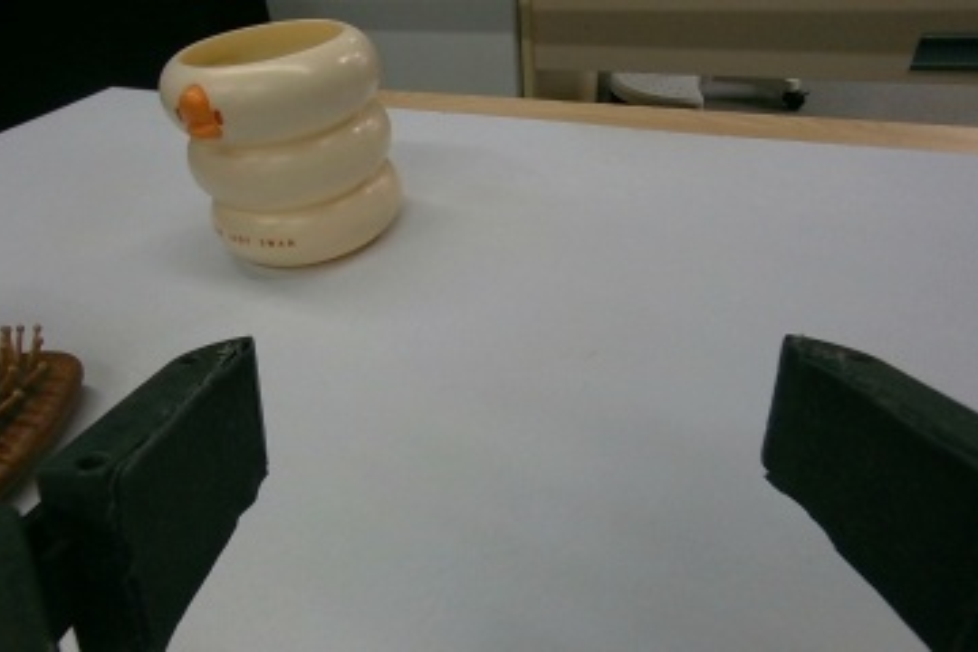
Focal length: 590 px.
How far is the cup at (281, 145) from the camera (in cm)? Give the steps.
Actual span ≈ 9.7 cm
Edge pixels: (189, 163), (390, 125)
Span in pixels = √((390 − 189)² + (163 − 125)²) = 205 px
Distance = focal length × actual span ÷ span in pixels = 590 × 9.7 ÷ 205 = 27.9 cm
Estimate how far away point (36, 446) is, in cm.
20.8
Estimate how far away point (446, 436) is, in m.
0.21
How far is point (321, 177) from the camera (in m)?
0.27
